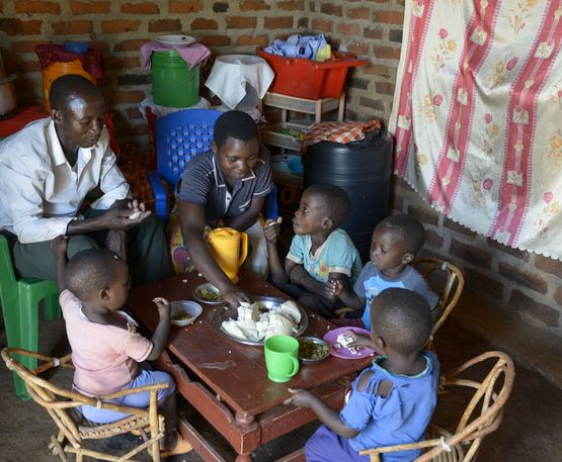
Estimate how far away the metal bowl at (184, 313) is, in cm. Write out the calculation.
Edges: (170, 312), (202, 312)
Physical size ~ 11.6 cm
Size in pixels = 202 - 170 = 32 px
Focal length ~ 610 px
Distance = focal length * physical size / size in pixels = 610 * 11.6 / 32 = 221.1 cm
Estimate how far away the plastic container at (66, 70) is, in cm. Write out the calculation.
Edges: (44, 109), (95, 78)
Physical size ~ 30.7 cm
Size in pixels = sqrt((95 - 44)**2 + (109 - 78)**2) = 60 px
Distance = focal length * physical size / size in pixels = 610 * 30.7 / 60 = 312.1 cm
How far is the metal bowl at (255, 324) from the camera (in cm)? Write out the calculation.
Edges: (222, 332), (303, 311)
Physical size ~ 30.5 cm
Size in pixels = sqrt((303 - 222)**2 + (332 - 311)**2) = 84 px
Distance = focal length * physical size / size in pixels = 610 * 30.5 / 84 = 221.5 cm
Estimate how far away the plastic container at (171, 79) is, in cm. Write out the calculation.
Edges: (174, 50), (174, 108)
Physical size ~ 33.5 cm
Size in pixels = 108 - 50 = 58 px
Distance = focal length * physical size / size in pixels = 610 * 33.5 / 58 = 352.3 cm
